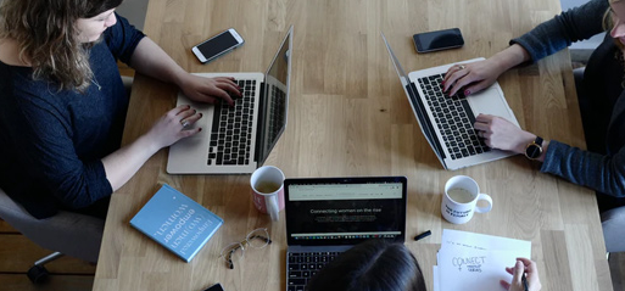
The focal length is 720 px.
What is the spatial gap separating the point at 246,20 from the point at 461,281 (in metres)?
0.95

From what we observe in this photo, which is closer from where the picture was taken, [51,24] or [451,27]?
[51,24]

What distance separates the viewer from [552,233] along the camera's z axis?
1588 mm

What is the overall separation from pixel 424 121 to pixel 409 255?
2.10ft

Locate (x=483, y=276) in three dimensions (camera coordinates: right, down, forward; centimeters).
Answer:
(36, 28, 153)

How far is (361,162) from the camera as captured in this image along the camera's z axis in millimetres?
1717

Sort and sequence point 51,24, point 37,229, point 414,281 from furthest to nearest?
point 37,229 → point 51,24 → point 414,281

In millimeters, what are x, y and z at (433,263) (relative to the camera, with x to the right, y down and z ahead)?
(261, 255, 1557)

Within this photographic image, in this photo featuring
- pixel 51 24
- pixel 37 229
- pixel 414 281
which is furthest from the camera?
pixel 37 229

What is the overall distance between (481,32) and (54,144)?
1130mm

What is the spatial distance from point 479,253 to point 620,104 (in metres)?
0.52

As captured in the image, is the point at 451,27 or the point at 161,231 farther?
the point at 451,27

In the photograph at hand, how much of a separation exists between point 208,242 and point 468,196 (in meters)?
0.59

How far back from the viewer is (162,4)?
208 cm

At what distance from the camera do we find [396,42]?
195 centimetres

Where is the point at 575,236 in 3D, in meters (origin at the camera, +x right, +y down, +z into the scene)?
(0.58, 0.20, 1.58)

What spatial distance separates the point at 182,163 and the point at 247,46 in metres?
0.41

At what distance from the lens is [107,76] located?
71.8 inches

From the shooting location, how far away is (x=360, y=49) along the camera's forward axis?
6.35 feet

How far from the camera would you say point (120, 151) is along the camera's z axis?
172 centimetres

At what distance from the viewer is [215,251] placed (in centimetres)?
160

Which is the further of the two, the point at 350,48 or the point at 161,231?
the point at 350,48

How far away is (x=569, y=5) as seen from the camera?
8.89 feet
